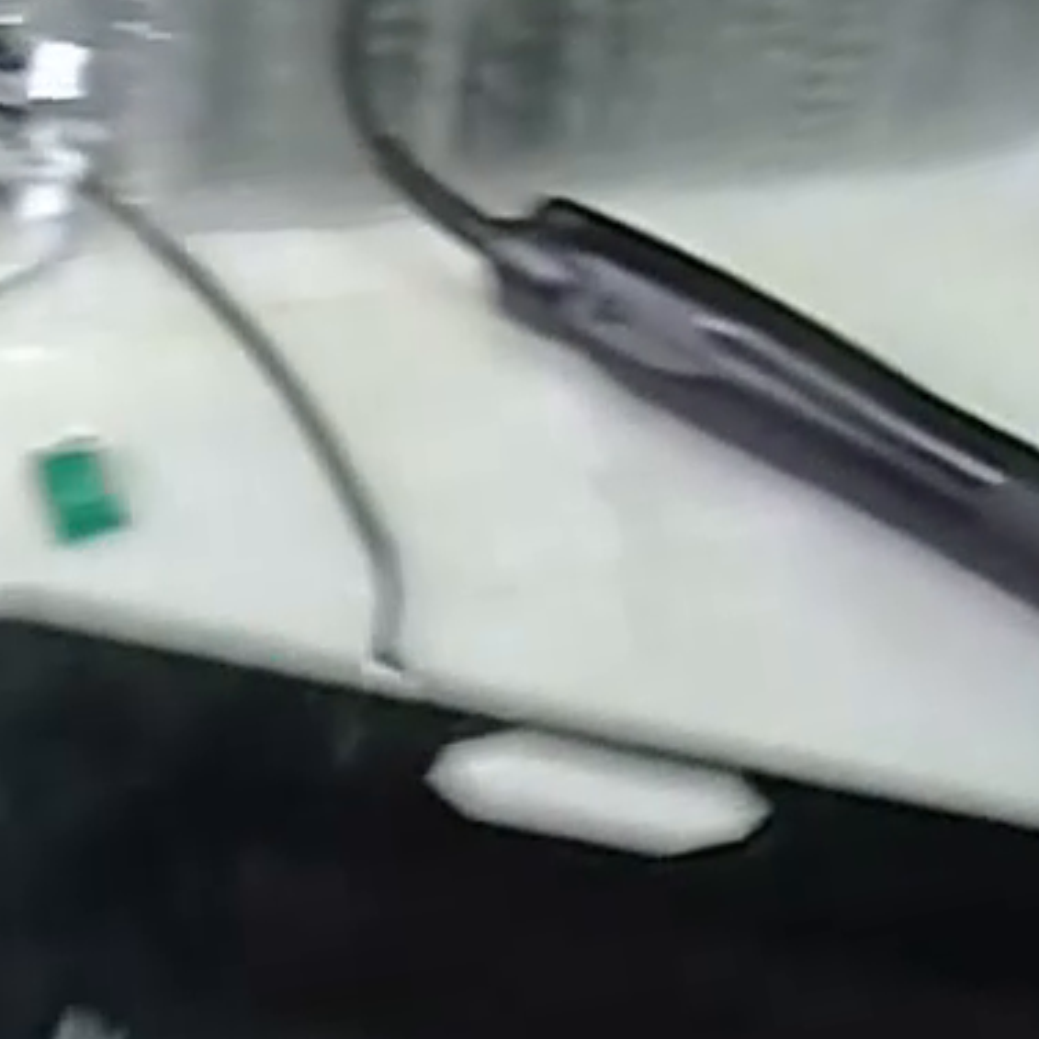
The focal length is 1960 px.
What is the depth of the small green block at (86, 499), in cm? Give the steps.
Edges: (61, 442), (97, 539)
True size ~ 2.5 cm
Size in the image = sqrt((97 - 61)**2 + (539 - 442)**2) = 103 px
Depth = focal length * true size / size in the image = 1960 * 2.5 / 103 = 47.6 cm
